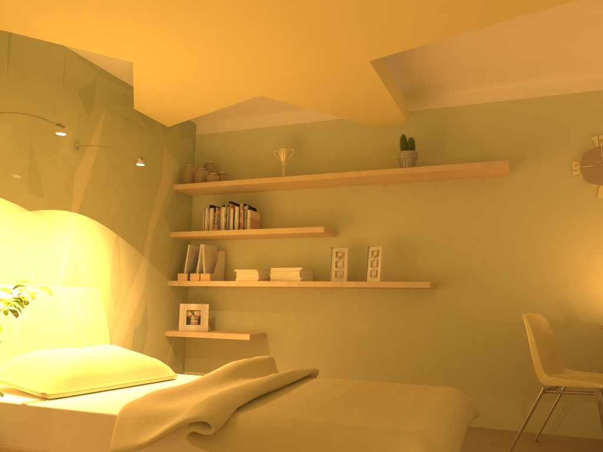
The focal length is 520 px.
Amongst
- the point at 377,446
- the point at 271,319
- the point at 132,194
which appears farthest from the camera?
the point at 271,319

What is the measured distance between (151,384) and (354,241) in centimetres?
190

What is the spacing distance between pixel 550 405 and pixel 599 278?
897 mm

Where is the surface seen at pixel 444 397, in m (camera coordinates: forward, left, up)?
(2.28, -0.62, -0.75)

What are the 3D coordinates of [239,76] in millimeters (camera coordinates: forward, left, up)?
(3124, 368, 893)

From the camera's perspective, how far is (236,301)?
171 inches

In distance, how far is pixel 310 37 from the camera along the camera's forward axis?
2641 mm

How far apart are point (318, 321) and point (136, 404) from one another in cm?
219

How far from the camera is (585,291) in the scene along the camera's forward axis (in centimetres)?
344

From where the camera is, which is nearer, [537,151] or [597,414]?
[597,414]

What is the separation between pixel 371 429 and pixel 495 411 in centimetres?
222

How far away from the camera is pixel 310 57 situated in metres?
2.86

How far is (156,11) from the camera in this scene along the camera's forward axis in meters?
2.43

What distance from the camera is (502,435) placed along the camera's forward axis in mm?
3343

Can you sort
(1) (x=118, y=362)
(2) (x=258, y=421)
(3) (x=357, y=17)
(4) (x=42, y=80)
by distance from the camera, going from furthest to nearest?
1. (4) (x=42, y=80)
2. (1) (x=118, y=362)
3. (3) (x=357, y=17)
4. (2) (x=258, y=421)

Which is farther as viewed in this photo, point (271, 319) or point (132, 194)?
point (271, 319)

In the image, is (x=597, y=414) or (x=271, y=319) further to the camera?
(x=271, y=319)

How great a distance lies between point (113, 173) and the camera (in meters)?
3.68

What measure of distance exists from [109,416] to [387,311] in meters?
2.32

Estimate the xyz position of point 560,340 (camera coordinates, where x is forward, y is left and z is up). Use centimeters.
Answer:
(345, -172, -76)

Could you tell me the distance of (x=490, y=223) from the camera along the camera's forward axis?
3713mm

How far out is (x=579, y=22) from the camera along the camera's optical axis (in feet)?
9.58

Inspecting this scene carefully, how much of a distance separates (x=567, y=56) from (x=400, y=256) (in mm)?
1721
